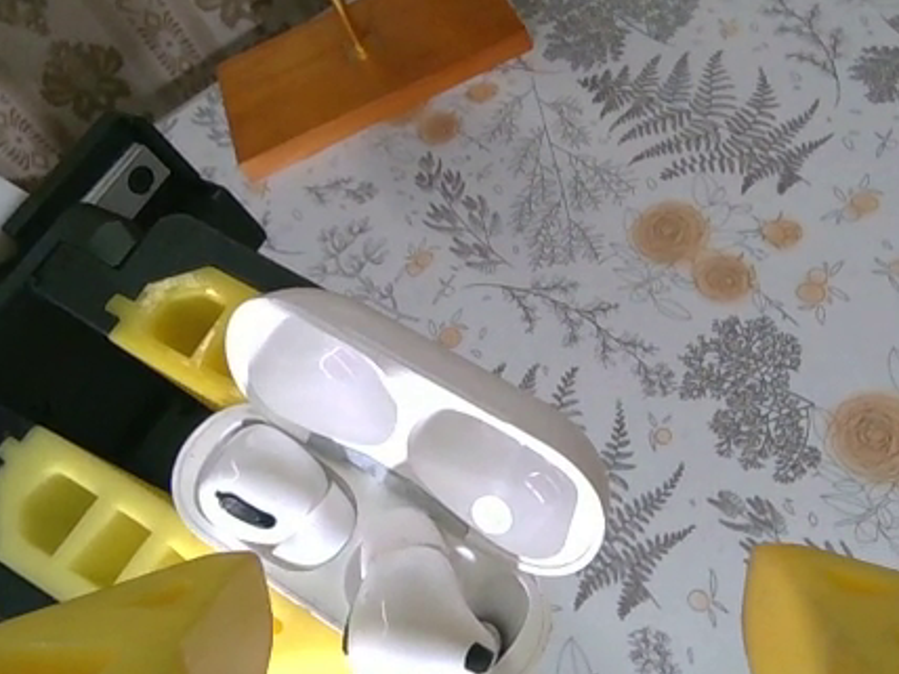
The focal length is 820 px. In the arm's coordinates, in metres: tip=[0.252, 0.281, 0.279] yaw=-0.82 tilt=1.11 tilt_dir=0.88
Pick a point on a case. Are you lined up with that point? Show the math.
Case: at (410, 425)
Going straight down, the gripper lands at: (551, 640)
Offset right in the picture ≈ -0.014 m
Offset up in the picture ≈ 0.022 m
Picture right, in the arm's axes = (cos(yaw), sin(yaw)) = (cos(-0.82), sin(-0.82)) = (0.682, -0.731)
Picture up, in the arm's axes = (-sin(yaw), cos(yaw)) = (0.731, 0.682)
Move = offset right × picture right + offset up × picture up = -0.014 × (0.682, -0.731) + 0.022 × (0.731, 0.682) = (0.007, 0.025) m
Target = tip + move = (0.252, 0.281) + (0.007, 0.025) = (0.259, 0.306) m
Distance to move = √(0.007² + 0.025²) = 0.026 m
Lined up (within 0.02 m)? 0.026 ≥ 0.02, so no
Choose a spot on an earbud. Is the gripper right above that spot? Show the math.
Earbud: at (265, 492)
Going straight down, the gripper lands at: (551, 640)
Offset right in the picture ≈ -0.034 m
Offset up in the picture ≈ 0.015 m
Picture right, in the arm's axes = (cos(yaw), sin(yaw)) = (cos(-0.82), sin(-0.82)) = (0.682, -0.731)
Picture up, in the arm's axes = (-sin(yaw), cos(yaw)) = (0.731, 0.682)
Move = offset right × picture right + offset up × picture up = -0.034 × (0.682, -0.731) + 0.015 × (0.731, 0.682) = (-0.012, 0.035) m
Target = tip + move = (0.252, 0.281) + (-0.012, 0.035) = (0.240, 0.316) m
Distance to move = √((-0.012)² + 0.035²) = 0.037 m
Lined up (within 0.02 m)? 0.037 ≥ 0.02, so no
